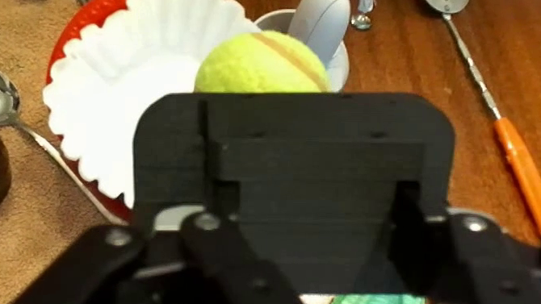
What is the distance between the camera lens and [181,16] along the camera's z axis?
403 millimetres

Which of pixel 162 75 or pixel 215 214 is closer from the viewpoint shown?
pixel 215 214

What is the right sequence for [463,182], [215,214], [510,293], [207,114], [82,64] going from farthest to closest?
1. [463,182]
2. [82,64]
3. [207,114]
4. [215,214]
5. [510,293]

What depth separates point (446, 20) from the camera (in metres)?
0.572

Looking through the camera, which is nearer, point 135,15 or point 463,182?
point 135,15

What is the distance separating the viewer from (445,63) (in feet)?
1.806

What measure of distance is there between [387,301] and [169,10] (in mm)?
246

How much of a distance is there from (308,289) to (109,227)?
6.1 cm

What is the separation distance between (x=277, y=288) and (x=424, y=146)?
0.070m

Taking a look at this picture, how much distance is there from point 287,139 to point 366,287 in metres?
0.044

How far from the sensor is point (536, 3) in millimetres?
597

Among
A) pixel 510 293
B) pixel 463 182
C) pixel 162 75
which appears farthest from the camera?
pixel 463 182

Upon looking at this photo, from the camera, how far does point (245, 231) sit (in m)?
0.150

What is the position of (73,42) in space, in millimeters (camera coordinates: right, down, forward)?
(-129, -72, 374)

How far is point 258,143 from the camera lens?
0.146 meters

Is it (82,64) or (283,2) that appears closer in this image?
(82,64)

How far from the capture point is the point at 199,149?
0.157 metres

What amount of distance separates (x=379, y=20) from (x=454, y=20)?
71 millimetres

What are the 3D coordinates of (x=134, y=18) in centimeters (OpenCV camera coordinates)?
(-9.1, -8.9, 38.5)

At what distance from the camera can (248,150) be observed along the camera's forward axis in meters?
0.146

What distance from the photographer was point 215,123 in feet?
0.495

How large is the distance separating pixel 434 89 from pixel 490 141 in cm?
6.3

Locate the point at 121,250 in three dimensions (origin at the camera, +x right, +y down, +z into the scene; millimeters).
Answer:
(-28, 19, 110)
